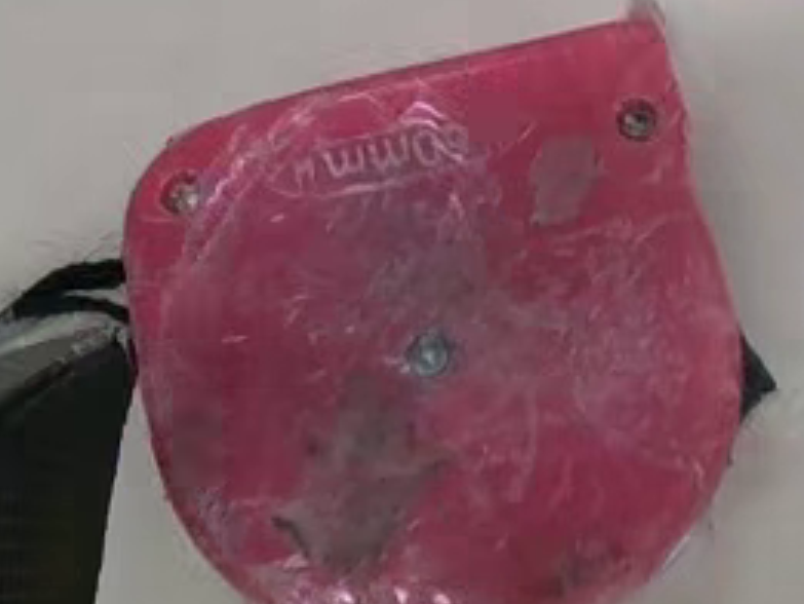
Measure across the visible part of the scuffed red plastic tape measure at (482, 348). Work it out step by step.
Real size ≈ 5.3 cm
Endpoints: (153, 430), (724, 288)
Apparent size = √((724 - 153)² + (430 - 288)²) = 588 px
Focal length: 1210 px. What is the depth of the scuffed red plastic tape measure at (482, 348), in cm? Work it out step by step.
Depth = focal length · real size / apparent size = 1210 · 5.3 / 588 = 10.9 cm
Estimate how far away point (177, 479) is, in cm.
10.8
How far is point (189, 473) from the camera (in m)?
0.11
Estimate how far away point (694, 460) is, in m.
0.11
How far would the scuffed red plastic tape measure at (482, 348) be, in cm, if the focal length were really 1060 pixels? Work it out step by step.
Depth = focal length · real size / apparent size = 1060 · 5.3 / 588 = 9.6 cm
